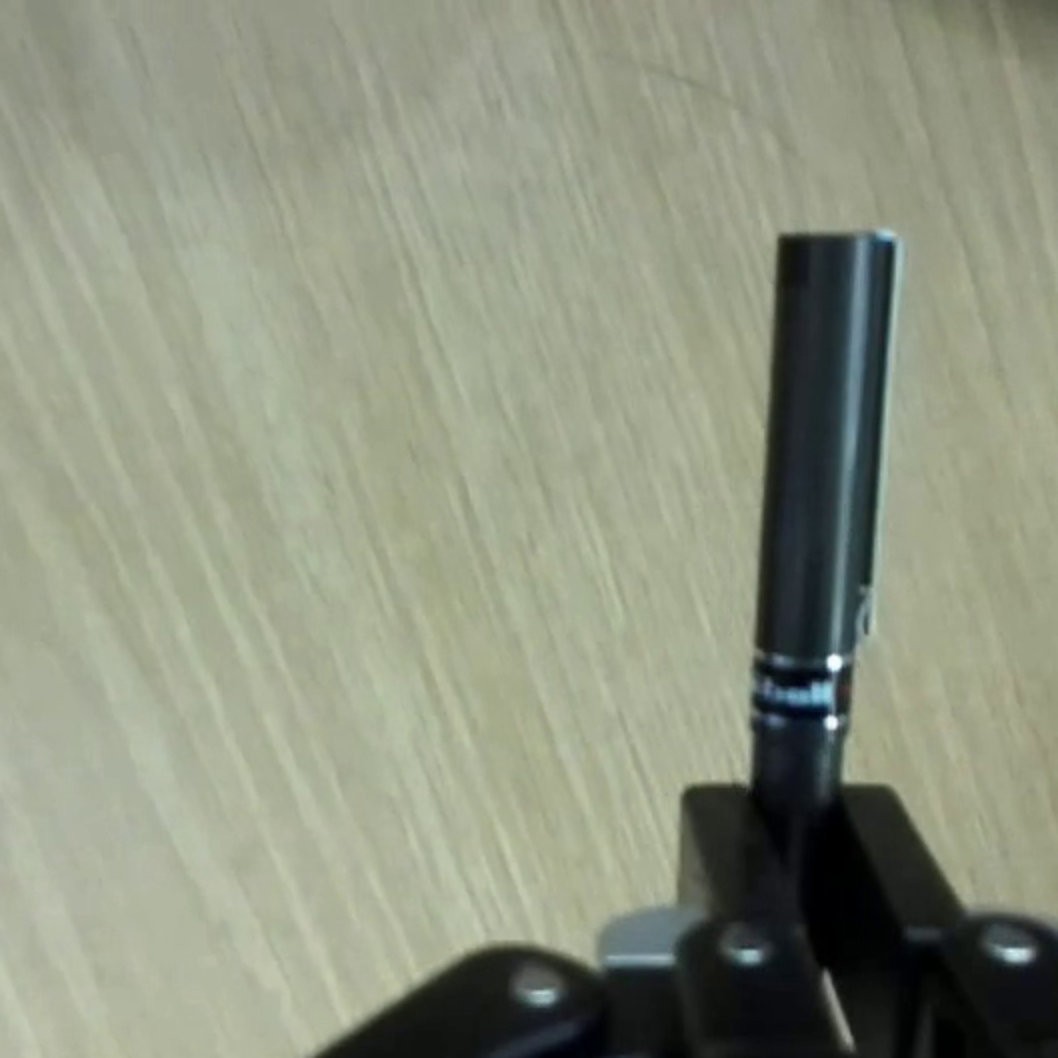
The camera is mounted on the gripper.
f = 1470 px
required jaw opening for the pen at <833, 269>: 1.2 centimeters.
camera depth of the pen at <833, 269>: 14.3 centimeters.
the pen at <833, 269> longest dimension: 6.3 centimeters.
